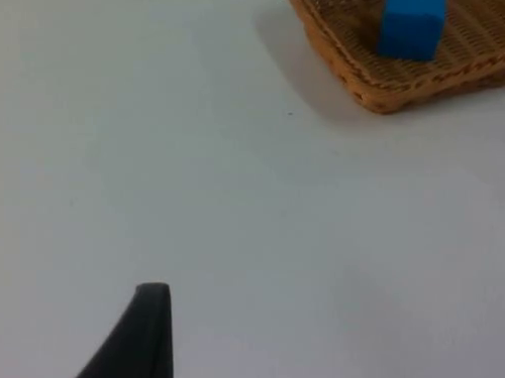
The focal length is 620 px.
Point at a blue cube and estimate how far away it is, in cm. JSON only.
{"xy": [416, 5], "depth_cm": 55.5}
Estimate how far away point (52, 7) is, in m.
0.71
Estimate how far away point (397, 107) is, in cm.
55.1
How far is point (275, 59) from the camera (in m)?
0.62
